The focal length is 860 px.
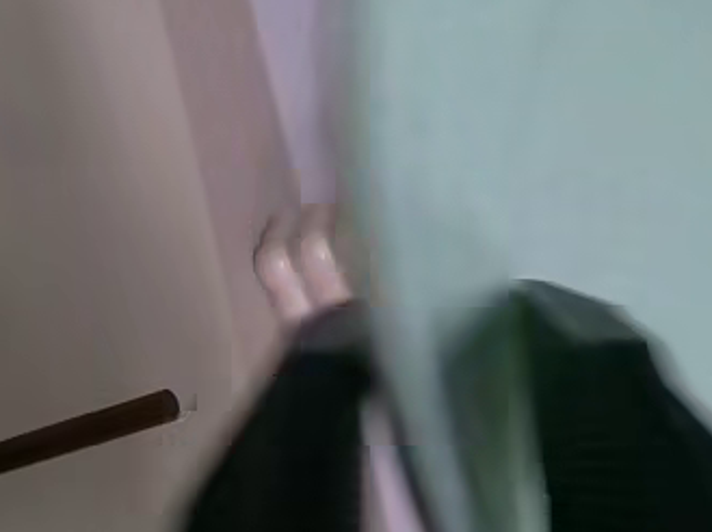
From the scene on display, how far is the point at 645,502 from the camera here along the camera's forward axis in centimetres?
6.8

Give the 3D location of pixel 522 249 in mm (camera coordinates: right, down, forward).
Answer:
(20, -2, 102)

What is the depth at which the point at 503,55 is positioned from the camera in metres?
0.11

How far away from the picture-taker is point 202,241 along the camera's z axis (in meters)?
0.47

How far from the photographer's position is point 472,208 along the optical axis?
99 mm

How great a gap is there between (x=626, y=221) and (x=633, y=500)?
5.3 cm

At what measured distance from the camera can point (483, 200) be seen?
0.10m

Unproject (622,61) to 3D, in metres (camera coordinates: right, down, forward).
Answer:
(0.037, -0.028, 0.119)

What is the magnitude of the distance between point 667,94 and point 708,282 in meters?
0.03

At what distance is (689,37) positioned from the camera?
0.417 feet

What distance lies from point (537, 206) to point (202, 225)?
385 millimetres

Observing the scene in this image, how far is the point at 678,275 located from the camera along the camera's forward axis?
0.12 meters

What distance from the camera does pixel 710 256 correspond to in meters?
0.12

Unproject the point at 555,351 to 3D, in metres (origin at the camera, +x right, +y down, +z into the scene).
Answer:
(0.019, 0.008, 0.080)

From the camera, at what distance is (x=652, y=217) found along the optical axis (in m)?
0.12
